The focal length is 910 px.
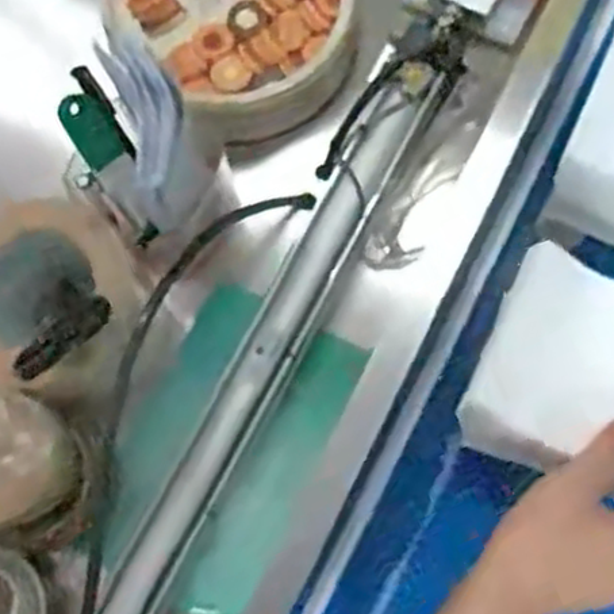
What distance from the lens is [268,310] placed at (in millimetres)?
609

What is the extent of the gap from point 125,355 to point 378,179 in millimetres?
218

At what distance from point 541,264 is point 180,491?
0.273m

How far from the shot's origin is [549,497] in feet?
1.601

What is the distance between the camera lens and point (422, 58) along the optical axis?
633mm

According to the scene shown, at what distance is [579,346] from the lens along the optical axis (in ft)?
1.835

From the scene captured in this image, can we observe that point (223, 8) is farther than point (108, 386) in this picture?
Yes

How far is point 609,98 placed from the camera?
577mm

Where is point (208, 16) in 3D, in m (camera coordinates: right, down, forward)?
(-0.071, -0.210, 0.650)

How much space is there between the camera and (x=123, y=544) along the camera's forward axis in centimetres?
59.0

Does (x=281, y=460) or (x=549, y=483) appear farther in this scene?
(x=281, y=460)

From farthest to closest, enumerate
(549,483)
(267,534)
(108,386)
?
(267,534) → (108,386) → (549,483)

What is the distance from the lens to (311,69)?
0.634 m

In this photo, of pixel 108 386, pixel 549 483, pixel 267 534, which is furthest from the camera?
pixel 267 534

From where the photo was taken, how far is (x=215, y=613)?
59.7cm

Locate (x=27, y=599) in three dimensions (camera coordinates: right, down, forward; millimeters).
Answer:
(-182, 191, 608)

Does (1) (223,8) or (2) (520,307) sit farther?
(1) (223,8)

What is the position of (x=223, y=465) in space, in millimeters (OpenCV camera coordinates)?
(-53, 102, 593)

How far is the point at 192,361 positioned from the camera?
635 mm

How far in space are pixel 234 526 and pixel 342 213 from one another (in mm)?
226

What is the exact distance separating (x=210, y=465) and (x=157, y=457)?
37mm

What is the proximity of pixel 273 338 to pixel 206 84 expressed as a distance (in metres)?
0.186

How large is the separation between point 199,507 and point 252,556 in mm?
52
